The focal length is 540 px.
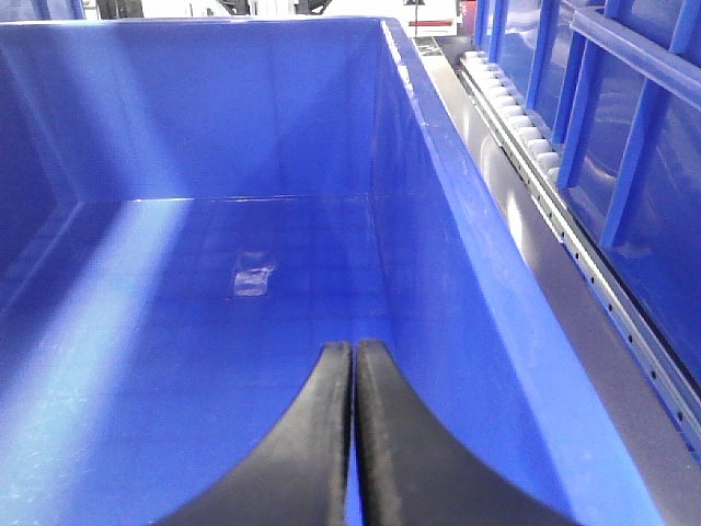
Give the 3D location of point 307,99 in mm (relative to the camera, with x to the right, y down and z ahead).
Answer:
(-41, -134, 499)

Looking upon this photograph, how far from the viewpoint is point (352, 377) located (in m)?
0.10

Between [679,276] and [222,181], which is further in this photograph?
[222,181]

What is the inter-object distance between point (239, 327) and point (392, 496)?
34.8 cm

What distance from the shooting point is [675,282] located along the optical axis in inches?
14.60

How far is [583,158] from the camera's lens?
20.84 inches

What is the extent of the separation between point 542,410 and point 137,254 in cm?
41.8

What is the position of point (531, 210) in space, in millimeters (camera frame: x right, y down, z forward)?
(159, -30, 481)

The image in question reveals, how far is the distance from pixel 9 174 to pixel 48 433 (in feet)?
0.82

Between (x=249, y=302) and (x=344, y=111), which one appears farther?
(x=344, y=111)

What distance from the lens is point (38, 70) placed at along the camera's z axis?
0.47m

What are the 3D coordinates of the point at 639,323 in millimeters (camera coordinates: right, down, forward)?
(209, 58, 398)

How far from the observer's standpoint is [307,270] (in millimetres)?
456

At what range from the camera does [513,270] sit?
0.576 ft

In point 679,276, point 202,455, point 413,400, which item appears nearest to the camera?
point 413,400

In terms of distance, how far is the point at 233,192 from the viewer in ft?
1.80

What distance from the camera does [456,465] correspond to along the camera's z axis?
71 millimetres

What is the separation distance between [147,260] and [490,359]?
1.235 ft

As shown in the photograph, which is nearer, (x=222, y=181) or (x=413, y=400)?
(x=413, y=400)

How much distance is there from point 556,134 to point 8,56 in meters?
0.55

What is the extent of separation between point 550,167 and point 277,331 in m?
0.39

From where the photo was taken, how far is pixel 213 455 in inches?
12.23

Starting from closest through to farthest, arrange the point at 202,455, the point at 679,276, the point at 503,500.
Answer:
the point at 503,500 → the point at 202,455 → the point at 679,276
